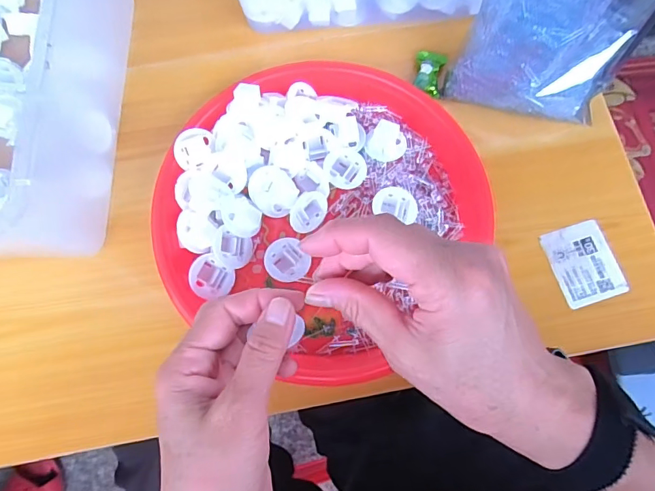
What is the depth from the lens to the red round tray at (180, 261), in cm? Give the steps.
Edge pixels: (151, 224), (495, 224)
Real size across the line of sight ≈ 25.8 cm
Apparent size = 495 - 151 = 344 px
Focal length ≈ 460 px
Distance = focal length · real size / apparent size = 460 · 25.8 / 344 = 34.5 cm
